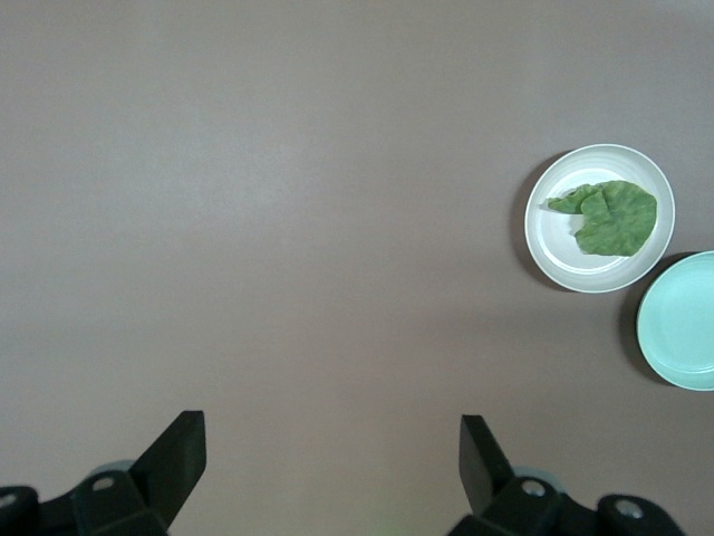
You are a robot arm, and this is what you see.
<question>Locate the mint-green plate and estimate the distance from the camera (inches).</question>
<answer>683,325, 23.9 inches</answer>
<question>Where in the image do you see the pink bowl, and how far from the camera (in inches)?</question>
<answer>I'd need a view that shows the pink bowl, and this one doesn't.</answer>
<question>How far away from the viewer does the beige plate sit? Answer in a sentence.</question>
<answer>The beige plate lies at roughly 23.4 inches from the camera.</answer>
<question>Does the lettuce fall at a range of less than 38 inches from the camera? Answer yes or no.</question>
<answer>Yes</answer>
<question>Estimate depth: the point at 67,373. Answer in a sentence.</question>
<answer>As far as I can tell, the point at 67,373 is 25.7 inches from the camera.</answer>
